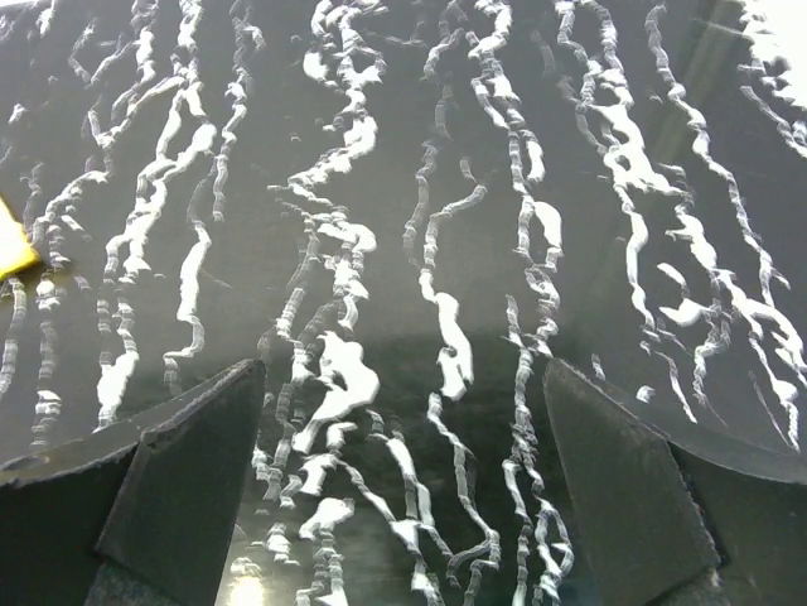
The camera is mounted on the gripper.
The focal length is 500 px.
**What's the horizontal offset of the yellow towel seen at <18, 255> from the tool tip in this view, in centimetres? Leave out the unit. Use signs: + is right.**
-23.1

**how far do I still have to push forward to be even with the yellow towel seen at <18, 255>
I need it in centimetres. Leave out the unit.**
13.1

